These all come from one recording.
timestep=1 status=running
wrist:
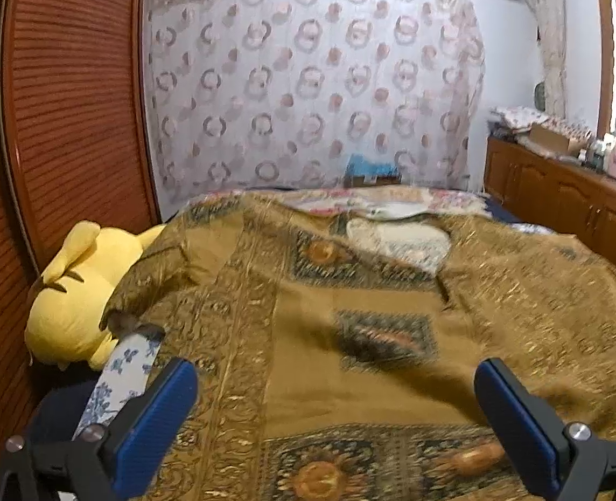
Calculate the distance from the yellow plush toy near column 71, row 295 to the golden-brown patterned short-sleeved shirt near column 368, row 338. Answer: 590 mm
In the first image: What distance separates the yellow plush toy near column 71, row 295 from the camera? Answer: 537 mm
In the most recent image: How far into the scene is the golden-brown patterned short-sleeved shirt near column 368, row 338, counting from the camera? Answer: 273 mm
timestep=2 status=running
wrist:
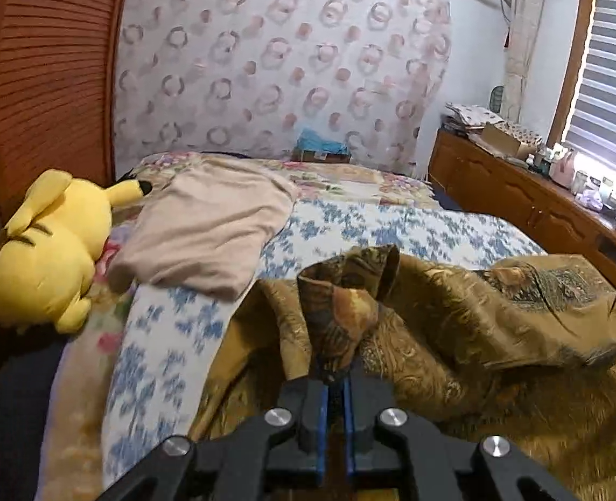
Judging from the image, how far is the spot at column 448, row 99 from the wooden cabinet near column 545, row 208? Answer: 1217 mm
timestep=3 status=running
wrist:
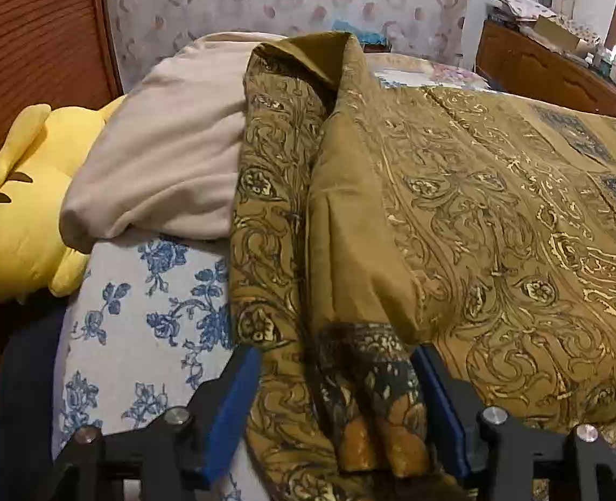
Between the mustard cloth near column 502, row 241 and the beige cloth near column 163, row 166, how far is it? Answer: 194 mm
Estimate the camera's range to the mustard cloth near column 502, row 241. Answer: 149 mm
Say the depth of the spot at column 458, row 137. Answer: 222 mm
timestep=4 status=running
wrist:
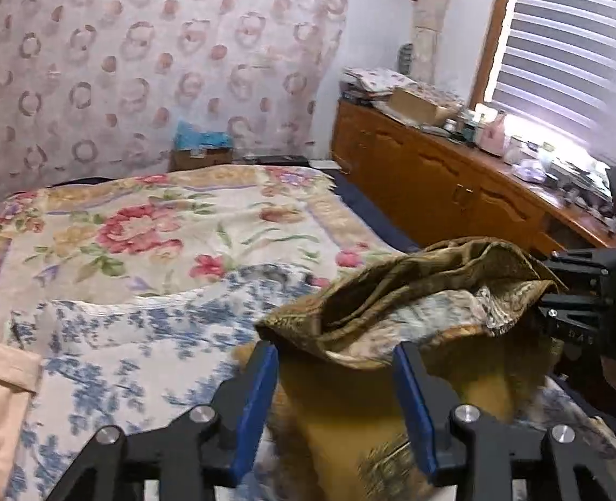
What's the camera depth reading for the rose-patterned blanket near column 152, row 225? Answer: 915 mm
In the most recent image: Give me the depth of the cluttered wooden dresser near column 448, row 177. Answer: 1387 mm
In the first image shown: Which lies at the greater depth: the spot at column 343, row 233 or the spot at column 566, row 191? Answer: the spot at column 566, row 191
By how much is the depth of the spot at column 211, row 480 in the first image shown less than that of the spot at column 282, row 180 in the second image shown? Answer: 323 mm
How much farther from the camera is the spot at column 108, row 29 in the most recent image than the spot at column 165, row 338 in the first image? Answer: 897 mm
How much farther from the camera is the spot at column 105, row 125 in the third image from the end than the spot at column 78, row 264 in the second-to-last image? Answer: 608 mm
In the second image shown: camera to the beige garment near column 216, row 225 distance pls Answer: 374 mm
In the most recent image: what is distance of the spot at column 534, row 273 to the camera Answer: 212 mm
